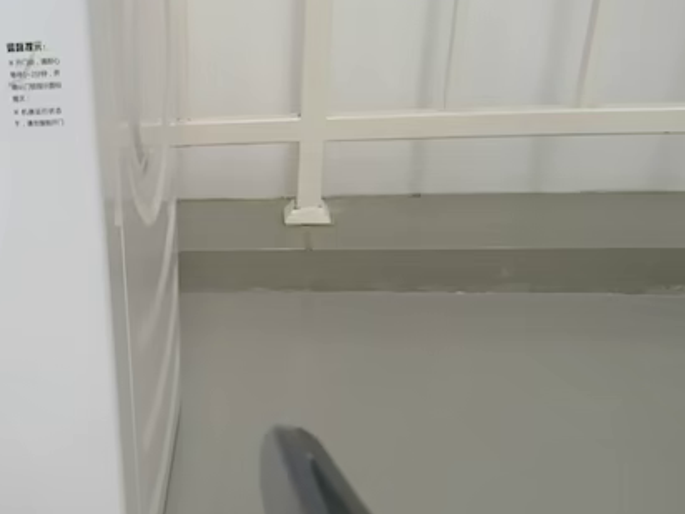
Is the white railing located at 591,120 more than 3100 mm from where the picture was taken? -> No
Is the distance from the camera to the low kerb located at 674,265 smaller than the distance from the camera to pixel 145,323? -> No
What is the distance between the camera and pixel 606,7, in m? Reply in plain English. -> In camera coordinates, pixel 606,7 has a depth of 1.339 m.
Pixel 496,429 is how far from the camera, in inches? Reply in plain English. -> Pixel 496,429 is at a depth of 39.8 in.
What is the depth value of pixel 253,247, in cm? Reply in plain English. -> The z-distance from the camera to pixel 253,247 is 130.7 cm.
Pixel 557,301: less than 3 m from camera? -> Yes
